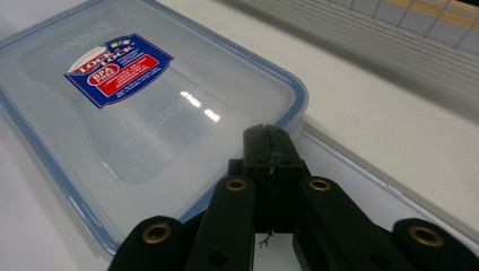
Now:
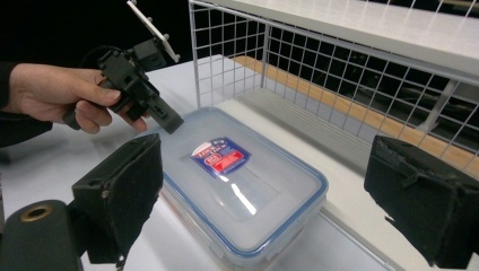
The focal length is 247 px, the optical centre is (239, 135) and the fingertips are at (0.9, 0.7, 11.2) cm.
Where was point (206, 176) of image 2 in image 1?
[86, 107]
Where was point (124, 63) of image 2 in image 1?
out of view
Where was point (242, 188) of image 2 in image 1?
[151, 116]
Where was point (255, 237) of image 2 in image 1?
[165, 210]
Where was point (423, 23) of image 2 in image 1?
out of view
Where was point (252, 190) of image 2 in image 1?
[173, 115]
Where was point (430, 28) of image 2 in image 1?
out of view
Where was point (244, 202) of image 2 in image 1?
[152, 142]
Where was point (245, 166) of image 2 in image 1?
[163, 77]
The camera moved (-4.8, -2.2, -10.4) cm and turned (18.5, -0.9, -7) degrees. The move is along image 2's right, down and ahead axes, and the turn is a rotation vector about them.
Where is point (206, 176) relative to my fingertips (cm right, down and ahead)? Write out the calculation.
In image 1: (86, 107)
Lens distortion: small
Without the rotation = (86, 107) rotated by (-18.5, 0.9, 7) degrees = (90, 169)
Shift in x = 90 - 206 = -116 px
Pixels from centre = 90 - 239 = -149 px
Depth = (focal length · move right - pixels from centre · move ahead) / shift = (247 · (-4.8) - (-149) · (-10.4)) / (-116) = (-1185.6 - 1549.6) / (-116) = -2735.2 / (-116) = 23.6 cm
Right of the camera = (x - centre x) · depth / focal length = (206 - 239) · 23.6 / 247 = -3.2 cm
Down from the camera = (y - centre y) · depth / focal length = (176 - 135) · 23.6 / 247 = 3.9 cm
From the fingertips = (right, down, depth) - fingertips = (-3.2, 3.9, 23.6) - (0.9, 0.7, 11.2) = (-4.1, 3.2, 12.4) cm
If I closed now, would that point be between the fingertips? no
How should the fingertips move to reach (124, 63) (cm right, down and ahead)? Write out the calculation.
In image 1: out of view, so can't triangulate
Estimated depth ≈ 28.1 cm
Right of the camera = (x - centre x) · depth / focal length = (124 - 239) · 28.1 / 247 = -13.1 cm
Down from the camera = (y - centre y) · depth / focal length = (63 - 135) · 28.1 / 247 = -8.2 cm
From the fingertips = (right, down, depth) - fingertips = (-13.1, -8.2, 28.1) - (0.9, 0.7, 11.2) = (-14.0, -8.9, 16.9) cm
If I closed now, would that point be between the fingertips? no
